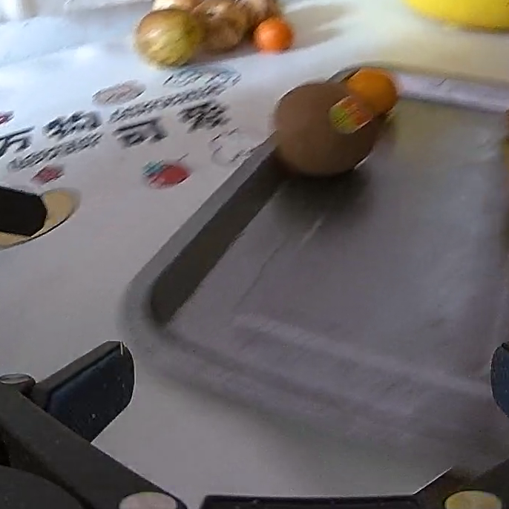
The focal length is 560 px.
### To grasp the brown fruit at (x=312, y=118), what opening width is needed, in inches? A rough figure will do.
2 inches

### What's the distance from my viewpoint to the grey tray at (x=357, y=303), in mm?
255 millimeters

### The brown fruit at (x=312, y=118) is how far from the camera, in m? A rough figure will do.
0.30 meters

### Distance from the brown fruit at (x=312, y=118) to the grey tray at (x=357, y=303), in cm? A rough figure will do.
11 centimeters

